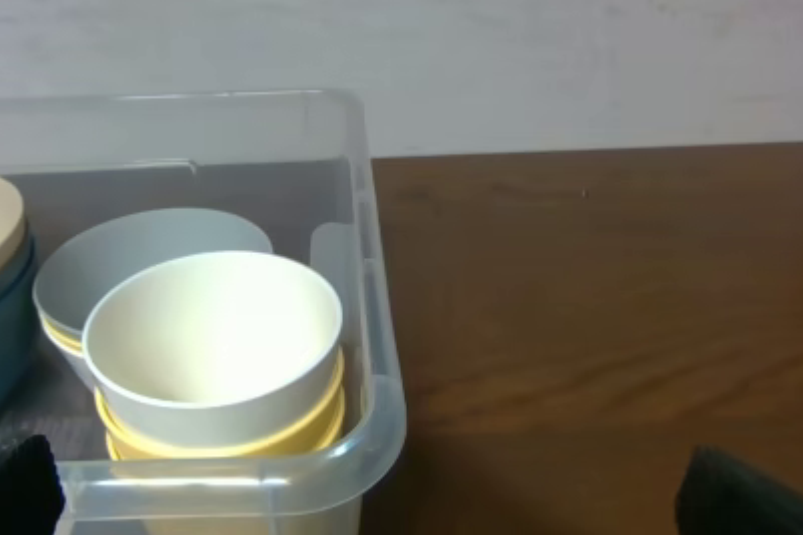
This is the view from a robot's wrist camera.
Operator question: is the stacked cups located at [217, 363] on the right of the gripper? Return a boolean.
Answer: false
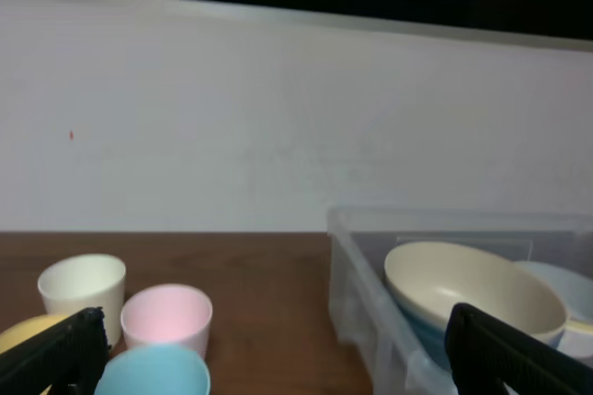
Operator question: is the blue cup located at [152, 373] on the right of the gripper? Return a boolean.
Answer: false
